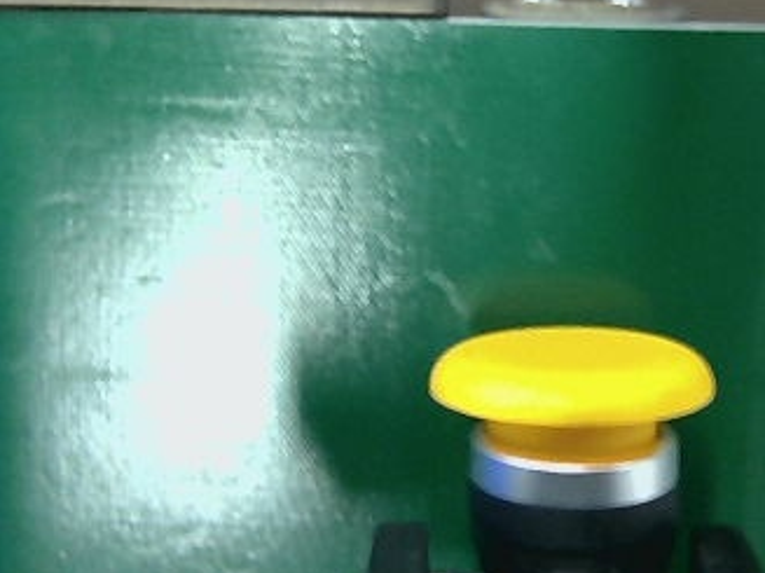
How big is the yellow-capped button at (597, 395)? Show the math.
True size ≈ 4.2 cm
Opposite edges: (433, 395), (712, 395)
Apparent size = 712 − 433 = 279 px
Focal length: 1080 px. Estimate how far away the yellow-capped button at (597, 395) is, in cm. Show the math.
Distance = focal length × true size / apparent size = 1080 × 4.2 / 279 = 16.3 cm
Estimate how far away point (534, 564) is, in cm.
15.4
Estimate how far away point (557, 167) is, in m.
0.184
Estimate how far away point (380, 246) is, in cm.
18.3
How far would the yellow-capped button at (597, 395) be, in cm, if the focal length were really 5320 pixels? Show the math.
Distance = focal length × true size / apparent size = 5320 × 4.2 / 279 = 80.1 cm
